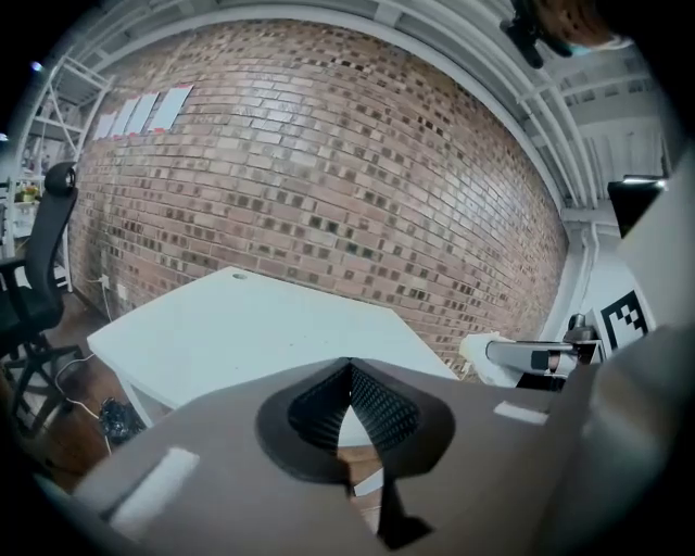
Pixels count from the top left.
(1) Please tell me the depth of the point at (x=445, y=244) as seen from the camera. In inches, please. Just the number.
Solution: 31.9
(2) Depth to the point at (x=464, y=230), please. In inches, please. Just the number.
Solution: 32.0
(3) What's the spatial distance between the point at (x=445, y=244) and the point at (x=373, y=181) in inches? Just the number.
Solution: 20.2
